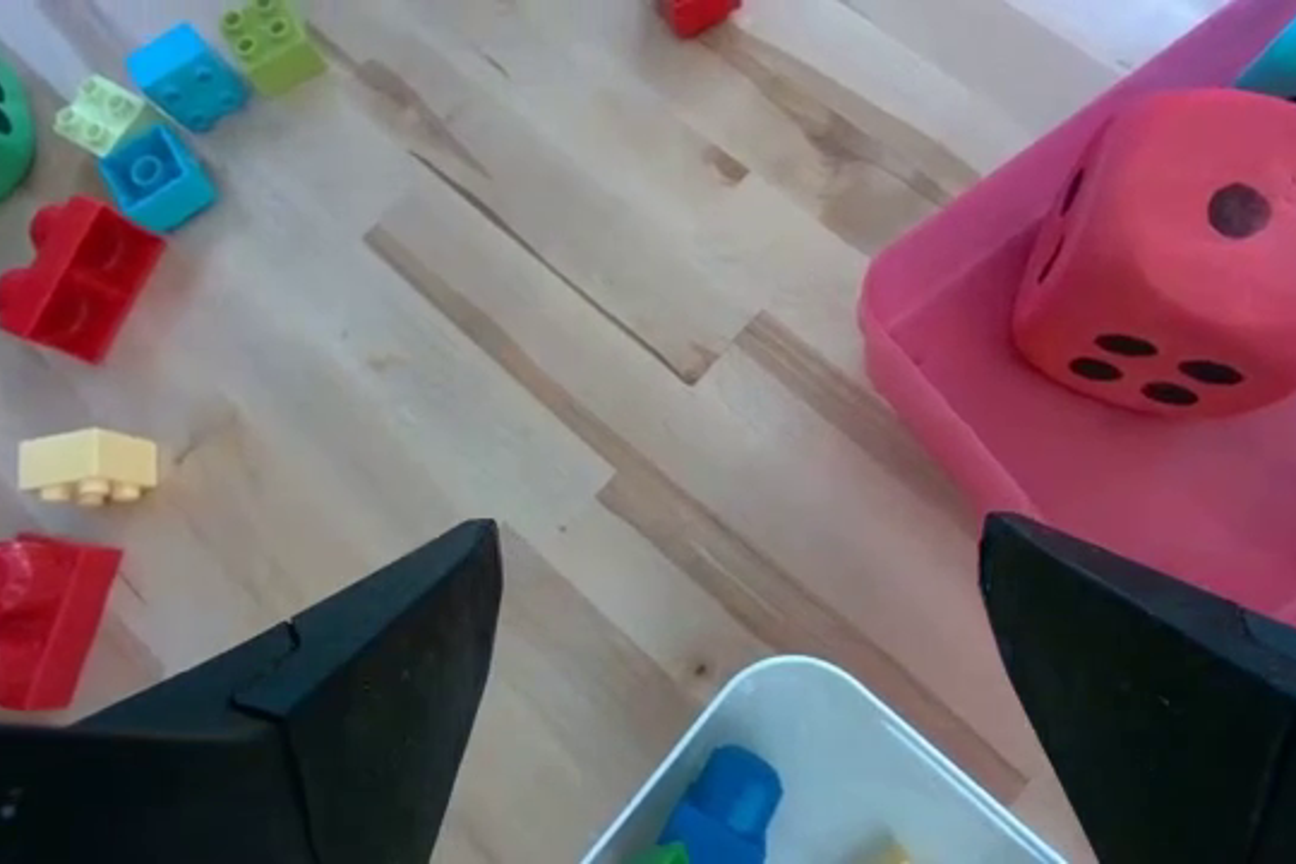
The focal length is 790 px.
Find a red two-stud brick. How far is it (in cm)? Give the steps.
Location: (61, 301)
Edge pixels: (37, 341), (112, 209)
Span in the image = √((112 − 37)² + (341 − 209)²) = 152 px
Real span ≈ 6.1 cm
Distance from the camera = focal length × real span ÷ span in the image = 790 × 6.1 ÷ 152 = 31.7 cm
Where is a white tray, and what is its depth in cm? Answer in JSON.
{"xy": [877, 790], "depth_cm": 26.8}
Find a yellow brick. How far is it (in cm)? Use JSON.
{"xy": [90, 466], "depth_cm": 29.2}
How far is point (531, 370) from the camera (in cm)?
31.9
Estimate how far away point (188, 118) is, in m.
0.349
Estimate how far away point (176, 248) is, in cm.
34.5
